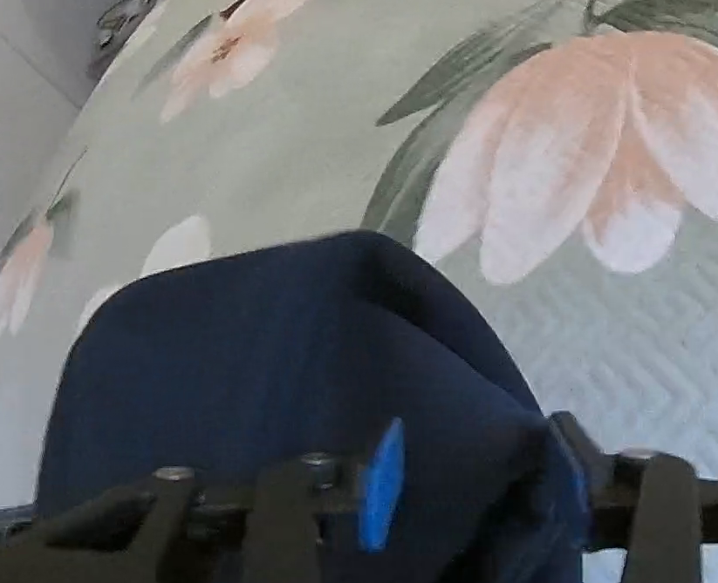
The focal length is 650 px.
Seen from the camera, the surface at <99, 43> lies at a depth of 59 inches.
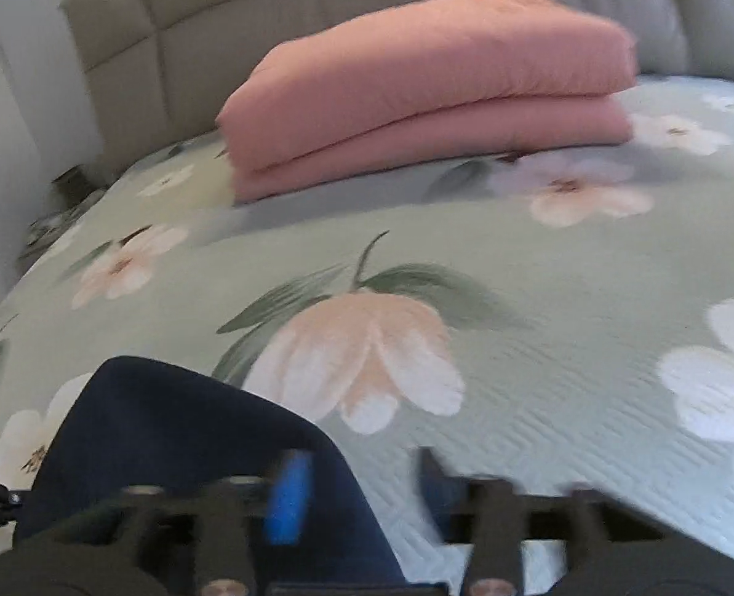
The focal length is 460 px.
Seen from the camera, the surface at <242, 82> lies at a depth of 41 inches.
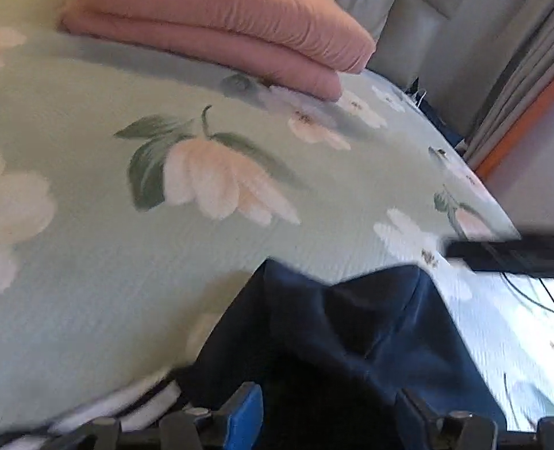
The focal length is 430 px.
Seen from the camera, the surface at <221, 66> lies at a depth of 31 inches.
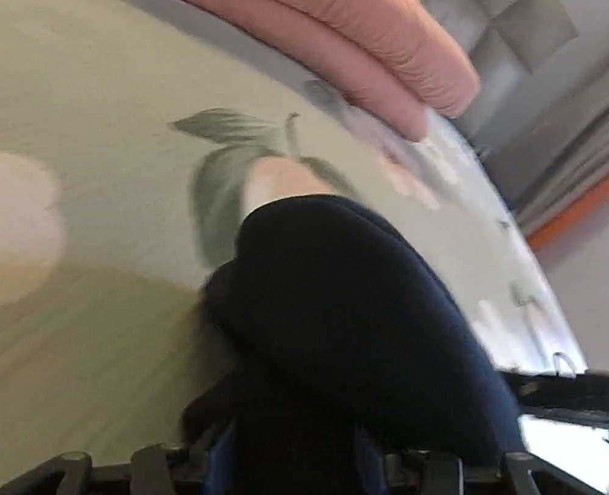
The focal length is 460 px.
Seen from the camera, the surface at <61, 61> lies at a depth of 11 inches.
